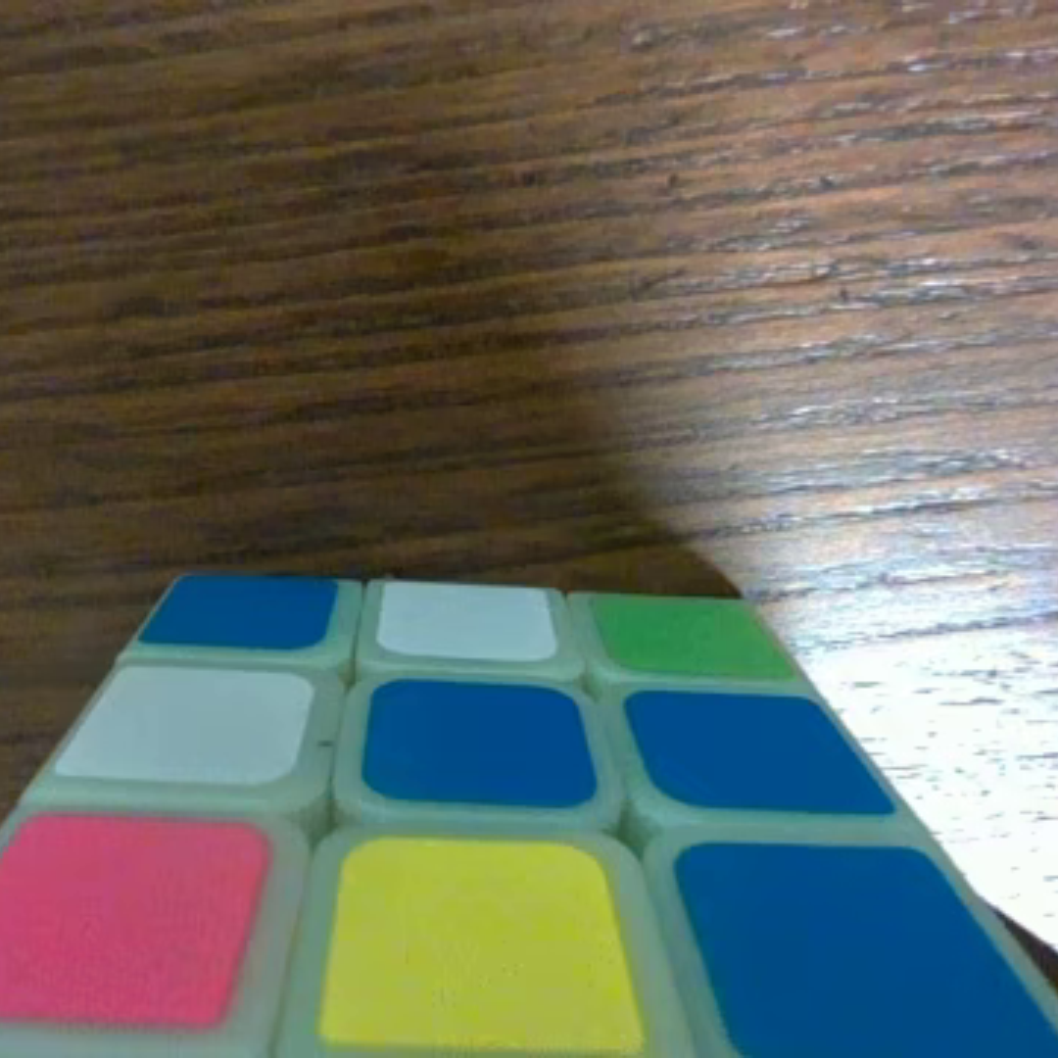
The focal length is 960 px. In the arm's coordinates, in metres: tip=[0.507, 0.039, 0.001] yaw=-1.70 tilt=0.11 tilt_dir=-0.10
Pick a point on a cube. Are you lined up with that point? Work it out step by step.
Cube: at (474, 938)
Going straight down, the gripper lands at: (422, 826)
Gap right in the image: about 0.004 m
Gap up in the image: about 0.027 m, after correcting for the viewing angle (in raw pixels, the point is below the landing spot)
Image right, in the arm's axes = (cos(yaw), sin(yaw)) = (cos(-1.70), sin(-1.70)) = (-0.129, -0.992)
Image up, in the arm's axes = (-sin(yaw), cos(yaw)) = (0.992, -0.129)
Move = gap right * image right + gap up * image up = 0.004 * (-0.129, -0.992) + 0.027 * (0.992, -0.129) = (0.026, -0.007) m
Goal = tip + move = (0.507, 0.039) + (0.026, -0.007) = (0.533, 0.032) m
Distance to move = sqrt(0.026^2 + (-0.007)^2) = 0.027 m
Lined up (within 0.02 m)? 0.027 >= 0.02, so no
